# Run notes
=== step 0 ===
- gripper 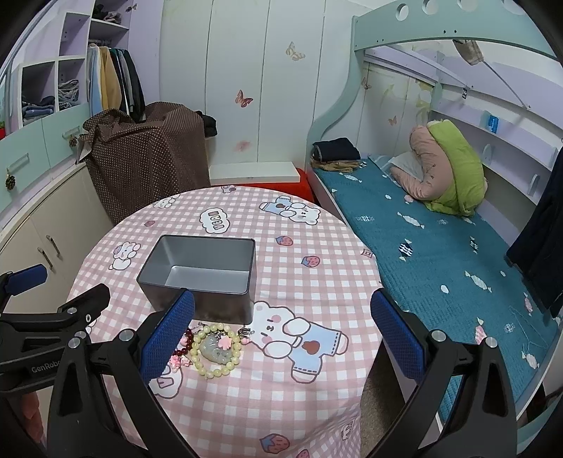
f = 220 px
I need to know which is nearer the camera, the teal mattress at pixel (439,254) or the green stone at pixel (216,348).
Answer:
the green stone
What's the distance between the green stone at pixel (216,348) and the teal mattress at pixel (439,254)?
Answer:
about 38.6 inches
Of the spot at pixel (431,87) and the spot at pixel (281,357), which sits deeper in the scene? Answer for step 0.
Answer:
the spot at pixel (431,87)
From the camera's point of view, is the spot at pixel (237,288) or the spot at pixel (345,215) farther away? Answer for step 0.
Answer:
the spot at pixel (345,215)
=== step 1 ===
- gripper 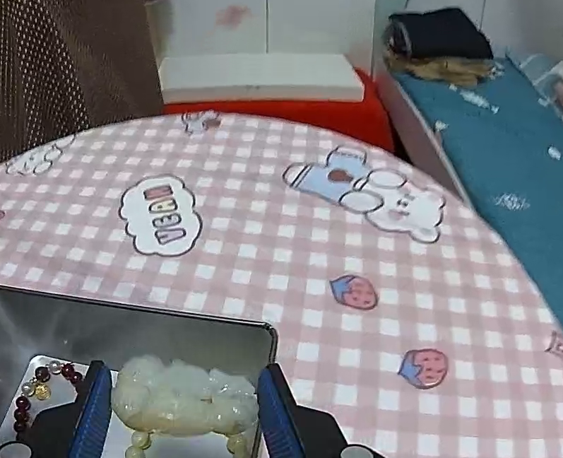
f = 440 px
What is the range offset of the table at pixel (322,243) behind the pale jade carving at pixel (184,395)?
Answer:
about 7.6 inches
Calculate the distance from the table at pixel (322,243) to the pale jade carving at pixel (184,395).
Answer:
about 8.0 inches
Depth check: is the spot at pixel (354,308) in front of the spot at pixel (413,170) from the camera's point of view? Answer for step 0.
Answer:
yep
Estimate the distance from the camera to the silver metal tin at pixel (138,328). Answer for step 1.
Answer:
about 7.3 inches
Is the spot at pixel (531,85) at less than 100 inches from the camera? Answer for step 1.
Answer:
yep
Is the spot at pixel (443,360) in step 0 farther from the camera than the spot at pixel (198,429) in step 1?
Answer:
nope
